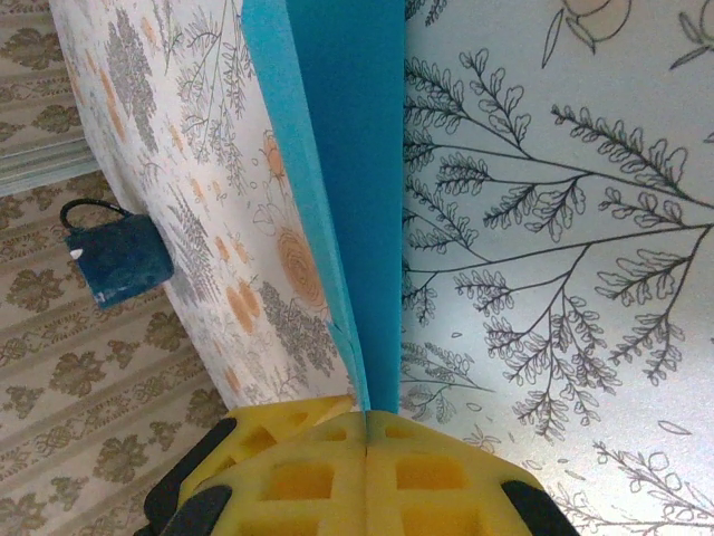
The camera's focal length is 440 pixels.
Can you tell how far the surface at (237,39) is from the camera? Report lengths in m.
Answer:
I'd say 0.166 m.
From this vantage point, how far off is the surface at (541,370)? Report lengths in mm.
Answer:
112 mm.
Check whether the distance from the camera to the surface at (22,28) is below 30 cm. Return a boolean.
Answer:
false
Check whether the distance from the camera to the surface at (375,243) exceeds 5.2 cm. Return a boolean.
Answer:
true
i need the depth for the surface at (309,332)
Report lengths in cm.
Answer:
Somewhere near 23.4 cm.
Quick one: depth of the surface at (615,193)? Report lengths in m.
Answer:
Looks like 0.079 m.
